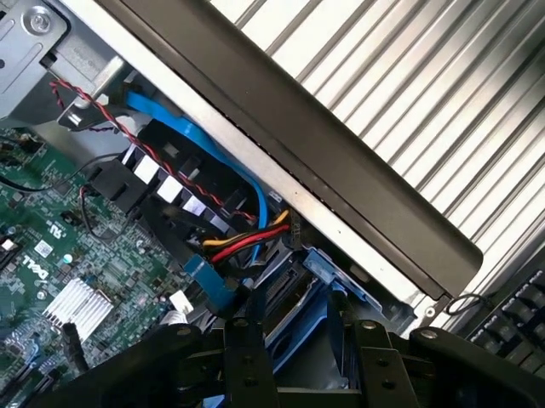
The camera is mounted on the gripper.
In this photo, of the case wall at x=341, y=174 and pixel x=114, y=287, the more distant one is pixel x=114, y=287.
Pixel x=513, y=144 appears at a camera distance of 13.8 inches.
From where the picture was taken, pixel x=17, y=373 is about 11.9 inches away.
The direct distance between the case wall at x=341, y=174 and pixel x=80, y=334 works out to 11.2 inches.
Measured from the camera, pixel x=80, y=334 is 11.9 inches away.
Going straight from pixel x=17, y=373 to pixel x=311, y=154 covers 13.3 inches.
